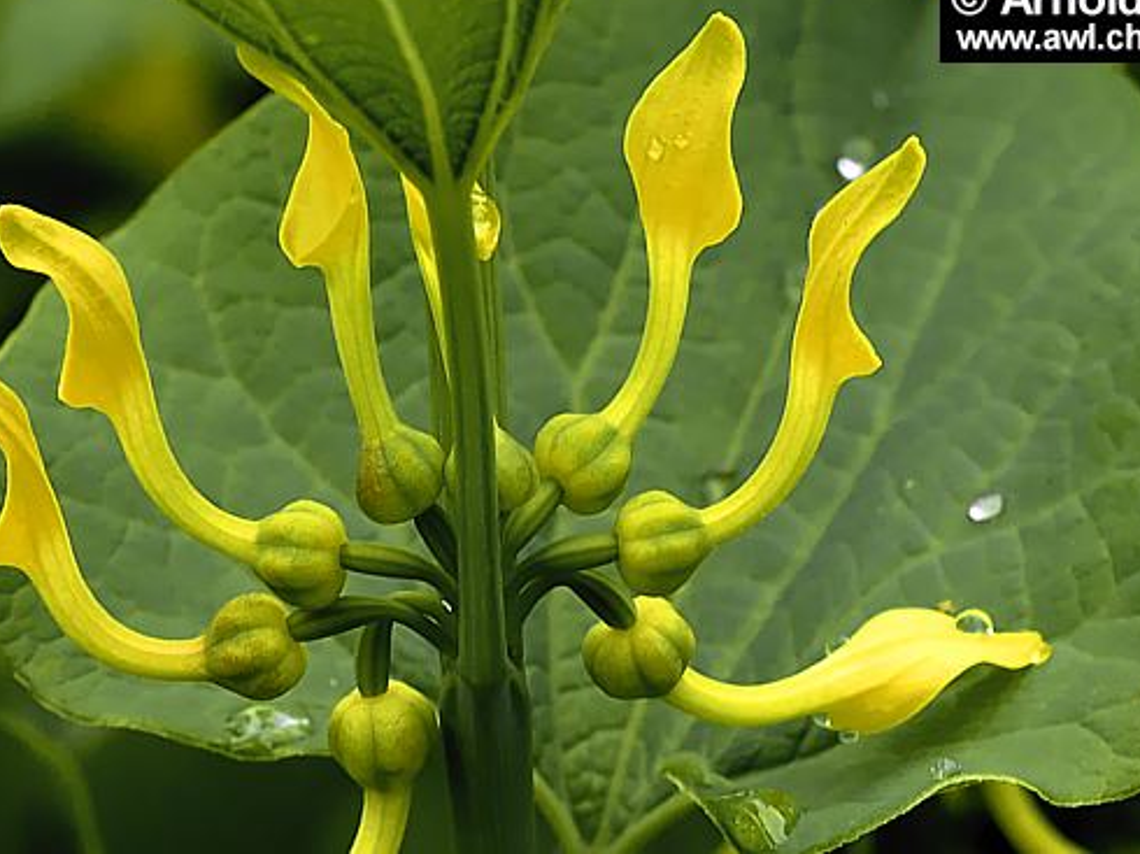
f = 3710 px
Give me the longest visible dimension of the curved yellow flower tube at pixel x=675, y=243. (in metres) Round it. 0.03 m
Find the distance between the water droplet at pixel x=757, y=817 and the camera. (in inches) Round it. 8 in
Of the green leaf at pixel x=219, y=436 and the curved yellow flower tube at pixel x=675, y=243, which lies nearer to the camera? the curved yellow flower tube
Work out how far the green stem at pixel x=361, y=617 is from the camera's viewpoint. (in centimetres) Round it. 19 cm
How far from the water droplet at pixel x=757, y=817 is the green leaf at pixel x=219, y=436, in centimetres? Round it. 5 cm
